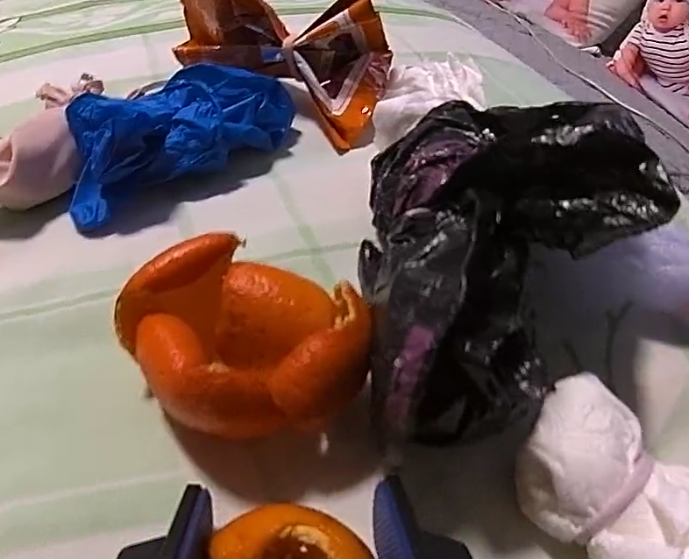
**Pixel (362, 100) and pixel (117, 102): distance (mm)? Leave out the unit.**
120

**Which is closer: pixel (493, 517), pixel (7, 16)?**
pixel (493, 517)

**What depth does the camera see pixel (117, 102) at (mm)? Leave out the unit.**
209

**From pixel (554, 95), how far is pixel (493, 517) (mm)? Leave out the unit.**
321

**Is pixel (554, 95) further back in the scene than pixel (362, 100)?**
yes

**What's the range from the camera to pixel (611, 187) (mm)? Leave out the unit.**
130

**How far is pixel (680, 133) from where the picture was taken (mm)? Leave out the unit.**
796

